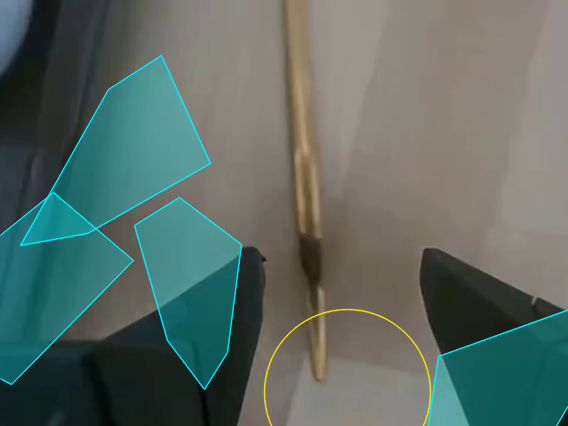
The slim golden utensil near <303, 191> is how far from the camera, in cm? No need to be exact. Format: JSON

{"answer_cm": 12}

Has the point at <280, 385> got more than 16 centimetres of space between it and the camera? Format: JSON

{"answer": false}

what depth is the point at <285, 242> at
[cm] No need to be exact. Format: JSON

{"answer_cm": 12}

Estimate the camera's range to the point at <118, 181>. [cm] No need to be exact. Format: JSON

{"answer_cm": 12}

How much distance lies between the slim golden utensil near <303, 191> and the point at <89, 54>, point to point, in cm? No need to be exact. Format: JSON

{"answer_cm": 8}

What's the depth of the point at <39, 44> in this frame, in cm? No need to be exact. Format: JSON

{"answer_cm": 12}

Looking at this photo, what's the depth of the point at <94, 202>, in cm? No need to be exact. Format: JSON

{"answer_cm": 12}

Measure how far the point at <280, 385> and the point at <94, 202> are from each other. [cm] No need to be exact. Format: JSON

{"answer_cm": 8}

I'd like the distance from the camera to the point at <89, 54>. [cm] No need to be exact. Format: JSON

{"answer_cm": 12}

